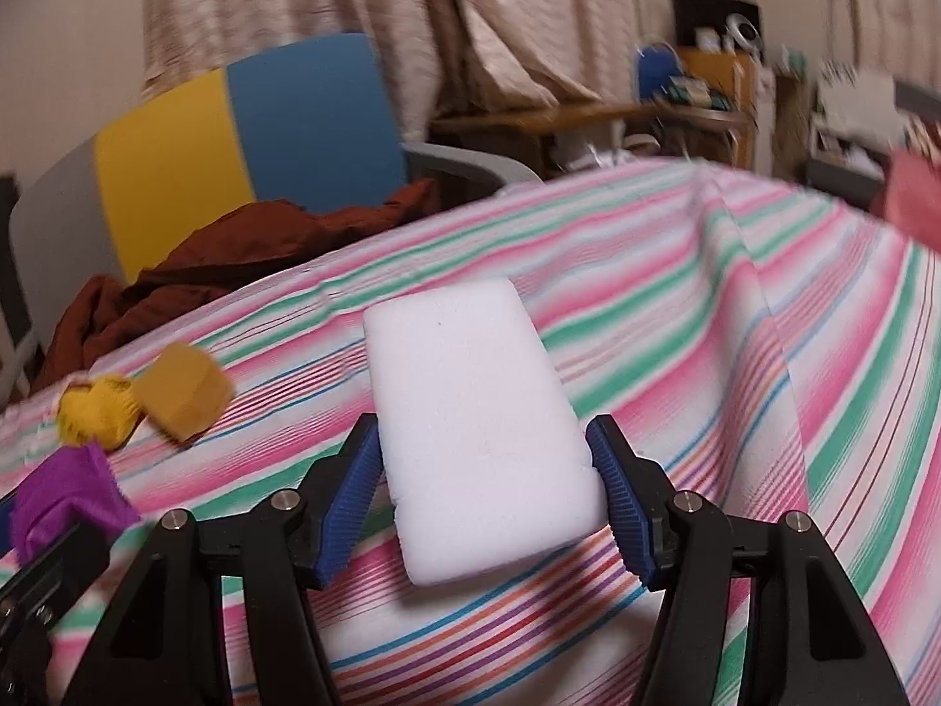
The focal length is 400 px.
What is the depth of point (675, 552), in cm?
6.3
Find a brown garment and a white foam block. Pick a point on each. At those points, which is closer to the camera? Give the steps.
Brown garment: at (260, 239), depth ≈ 45.2 cm
White foam block: at (492, 477), depth ≈ 9.9 cm
Compare the depths: 9.9 < 45.2
Closer: white foam block
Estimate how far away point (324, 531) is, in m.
0.070
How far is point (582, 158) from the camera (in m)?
0.943
